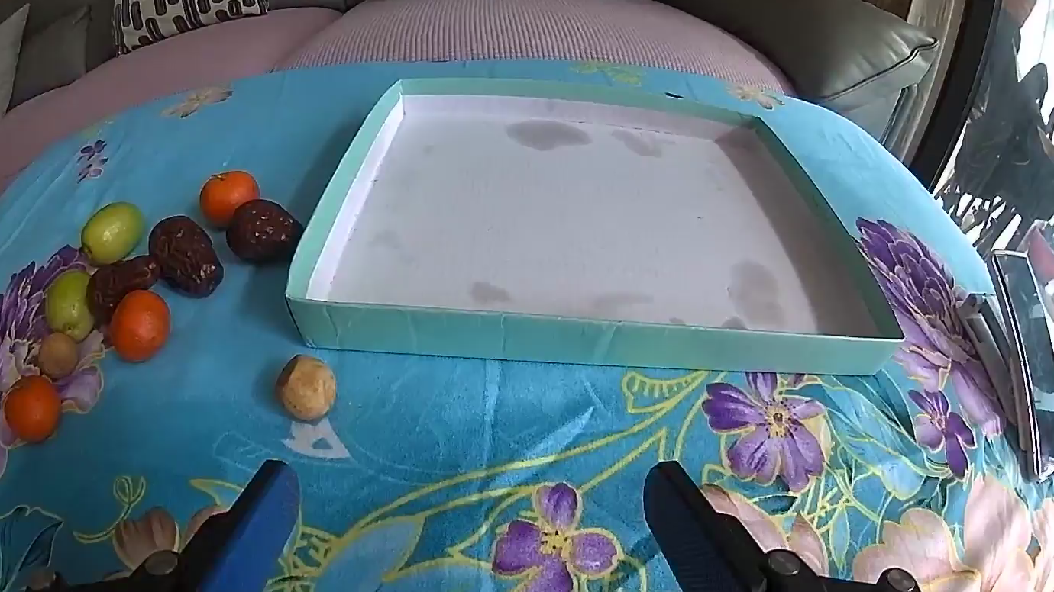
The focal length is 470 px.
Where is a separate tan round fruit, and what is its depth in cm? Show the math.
Position in the image: (307, 380)
Edges: (280, 373), (333, 403)
Apparent size = sqrt((333 - 280)**2 + (403 - 373)**2) = 61 px
Actual size ~ 2.3 cm
Distance from the camera = focal length * actual size / apparent size = 470 * 2.3 / 61 = 17.7 cm
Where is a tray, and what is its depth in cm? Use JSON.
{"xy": [489, 218], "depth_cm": 24.9}
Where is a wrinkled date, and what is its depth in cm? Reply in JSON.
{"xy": [184, 249], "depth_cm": 21.3}
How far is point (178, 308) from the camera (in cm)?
21.7
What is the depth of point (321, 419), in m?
0.177
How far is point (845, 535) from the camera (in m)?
0.132
